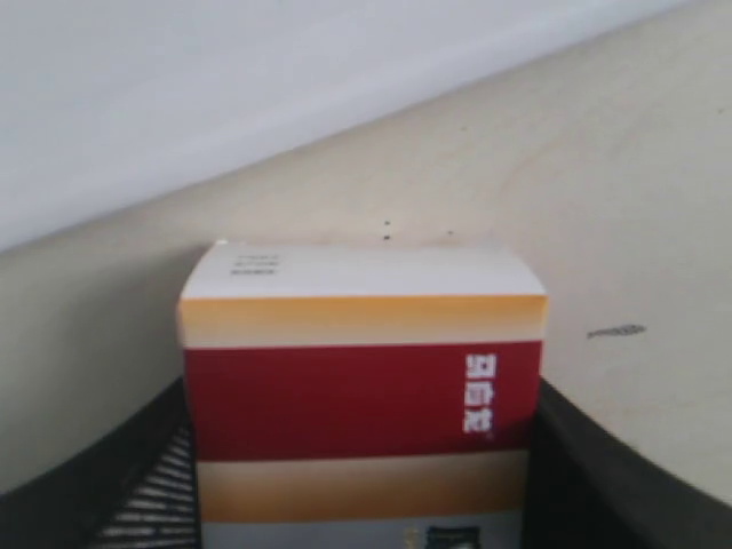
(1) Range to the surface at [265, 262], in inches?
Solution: roughly 4.0 in
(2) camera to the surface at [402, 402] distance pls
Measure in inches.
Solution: roughly 3.6 in
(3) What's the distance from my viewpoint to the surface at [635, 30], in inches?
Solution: roughly 4.4 in
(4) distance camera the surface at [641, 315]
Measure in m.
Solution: roughly 0.129 m
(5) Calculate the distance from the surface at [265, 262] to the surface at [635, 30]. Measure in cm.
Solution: roughly 8.5 cm
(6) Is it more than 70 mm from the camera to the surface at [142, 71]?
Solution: yes
